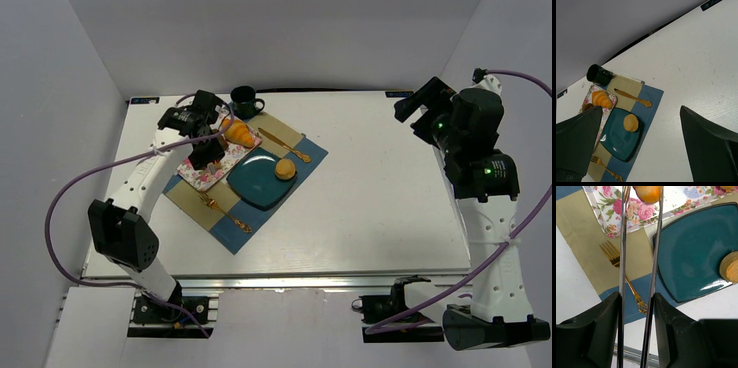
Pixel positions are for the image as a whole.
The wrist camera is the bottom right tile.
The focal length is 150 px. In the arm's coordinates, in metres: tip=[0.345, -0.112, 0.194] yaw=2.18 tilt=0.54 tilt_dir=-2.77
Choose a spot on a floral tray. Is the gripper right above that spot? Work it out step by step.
Floral tray: at (638, 213)
Going straight down, the gripper lands at: (628, 256)
Gap right in the image ≈ 0.020 m
Gap up in the image ≈ 0.085 m
Image right, in the arm's axes = (cos(yaw), sin(yaw)) = (cos(2.18), sin(2.18)) = (-0.572, 0.820)
Image up, in the arm's axes = (-sin(yaw), cos(yaw)) = (-0.820, -0.572)
Move = gap right · image right + gap up · image up = 0.020 · (-0.572, 0.820) + 0.085 · (-0.820, -0.572) = (-0.081, -0.032) m
New position = tip + move = (0.345, -0.112) + (-0.081, -0.032) = (0.264, -0.144) m
Length of the move = √((-0.081)² + (-0.032)²) = 0.087 m
Lined up (within 0.02 m)? 0.087 ≥ 0.02, so no
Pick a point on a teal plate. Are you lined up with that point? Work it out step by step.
Teal plate: at (694, 243)
Going straight down, the gripper lands at: (628, 256)
Gap right in the image ≈ 0.134 m
Gap up in the image ≈ 0.030 m
Image right, in the arm's axes = (cos(yaw), sin(yaw)) = (cos(2.18), sin(2.18)) = (-0.572, 0.820)
Image up, in the arm's axes = (-sin(yaw), cos(yaw)) = (-0.820, -0.572)
Move = gap right · image right + gap up · image up = 0.134 · (-0.572, 0.820) + 0.030 · (-0.820, -0.572) = (-0.101, 0.093) m
New position = tip + move = (0.345, -0.112) + (-0.101, 0.093) = (0.244, -0.019) m
Length of the move = √((-0.101)² + 0.093²) = 0.137 m
Lined up (within 0.02 m)? 0.137 ≥ 0.02, so no
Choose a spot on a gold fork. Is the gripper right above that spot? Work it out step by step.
Gold fork: at (631, 287)
Going straight down, the gripper lands at: (628, 256)
Gap right in the image ≈ 0.003 m
Gap up in the image ≈ -0.071 m
Image right, in the arm's axes = (cos(yaw), sin(yaw)) = (cos(2.18), sin(2.18)) = (-0.572, 0.820)
Image up, in the arm's axes = (-sin(yaw), cos(yaw)) = (-0.820, -0.572)
Move = gap right · image right + gap up · image up = 0.003 · (-0.572, 0.820) + (-0.071) · (-0.820, -0.572) = (0.057, 0.043) m
New position = tip + move = (0.345, -0.112) + (0.057, 0.043) = (0.402, -0.069) m
Length of the move = √(0.057² + 0.043²) = 0.071 m
Lined up (within 0.02 m)? 0.071 ≥ 0.02, so no
